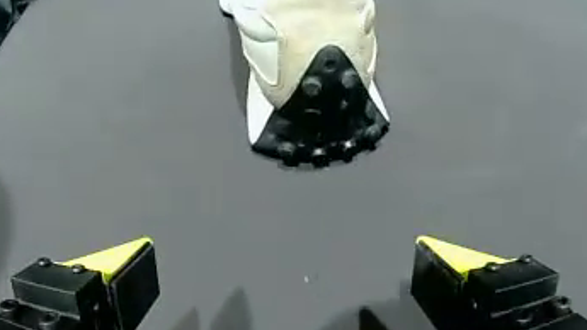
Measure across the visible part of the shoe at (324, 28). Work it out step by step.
Physical size ≈ 7.6 cm
Opposite edges: (240, 47), (375, 17)
Size in pixels = √((375 − 240)² + (47 − 17)²) = 138 px
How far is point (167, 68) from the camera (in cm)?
30.0
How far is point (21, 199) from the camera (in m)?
0.219
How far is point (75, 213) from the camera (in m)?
0.212
